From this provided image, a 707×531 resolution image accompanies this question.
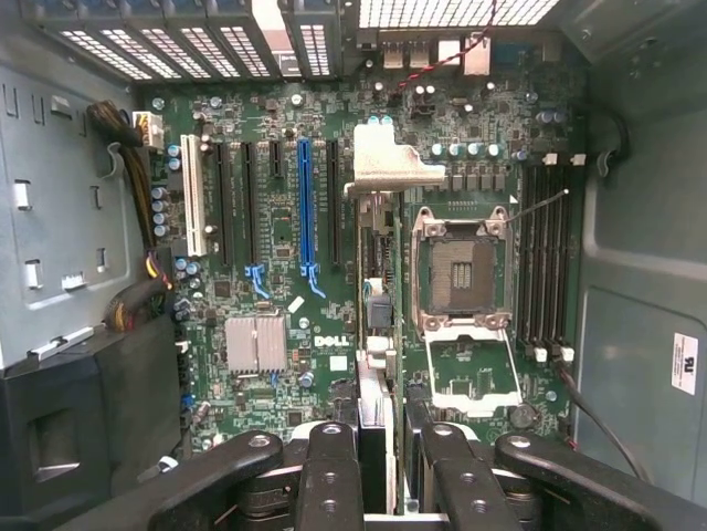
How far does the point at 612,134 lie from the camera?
0.292 meters

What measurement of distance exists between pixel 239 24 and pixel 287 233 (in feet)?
0.478

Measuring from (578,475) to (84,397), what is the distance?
0.222 meters

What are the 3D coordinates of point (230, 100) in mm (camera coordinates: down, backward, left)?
(-123, -312, 88)

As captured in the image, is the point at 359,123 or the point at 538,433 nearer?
the point at 359,123

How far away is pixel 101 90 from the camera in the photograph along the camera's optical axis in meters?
0.271

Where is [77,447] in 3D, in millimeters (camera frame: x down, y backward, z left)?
(88, -215, 137)

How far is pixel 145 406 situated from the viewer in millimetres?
266

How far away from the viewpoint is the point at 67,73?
9.44 inches

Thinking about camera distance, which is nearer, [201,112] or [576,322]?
[201,112]

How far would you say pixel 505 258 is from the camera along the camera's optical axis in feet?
1.078

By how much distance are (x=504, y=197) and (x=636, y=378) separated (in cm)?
14.9

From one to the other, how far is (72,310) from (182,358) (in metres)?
0.110

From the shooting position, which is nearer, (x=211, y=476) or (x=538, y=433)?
(x=211, y=476)

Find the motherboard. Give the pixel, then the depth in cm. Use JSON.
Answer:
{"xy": [275, 364], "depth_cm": 33.3}

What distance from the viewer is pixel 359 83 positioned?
1.022ft

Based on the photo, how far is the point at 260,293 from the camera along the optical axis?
1.063 ft

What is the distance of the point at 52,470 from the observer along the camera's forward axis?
0.690 ft
